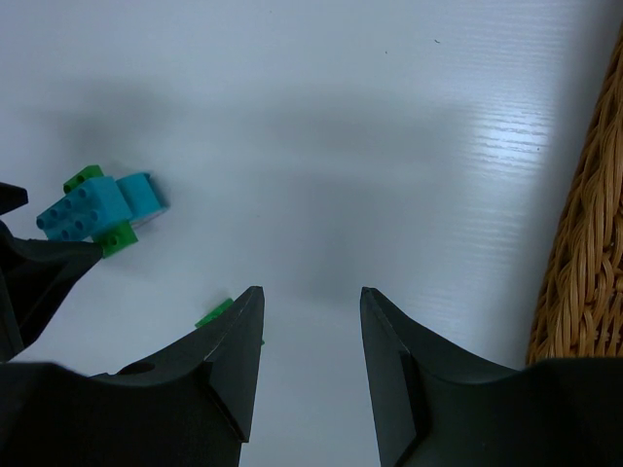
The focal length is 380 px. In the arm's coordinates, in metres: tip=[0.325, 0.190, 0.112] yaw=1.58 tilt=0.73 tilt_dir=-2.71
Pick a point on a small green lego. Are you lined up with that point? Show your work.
Small green lego: pixel (91, 170)
Going straight down, the gripper lands at: (375, 234)
Gap right in the image ≈ -0.196 m
Gap up in the image ≈ 0.044 m
Image right, in the arm's axes = (cos(yaw), sin(yaw)) = (cos(1.58), sin(1.58)) = (-0.009, 1.000)
Image up, in the arm's axes = (-sin(yaw), cos(yaw)) = (-1.000, -0.009)
Move = gap right × image right + gap up × image up = -0.196 × (-0.009, 1.000) + 0.044 × (-1.000, -0.009) = (-0.042, -0.196) m
Target = tip + move = (0.325, 0.190) + (-0.042, -0.196) = (0.283, -0.006) m
Distance to move = √((-0.042)² + (-0.196)²) = 0.200 m
Lined up (within 0.02 m)? 0.200 ≥ 0.02, so no
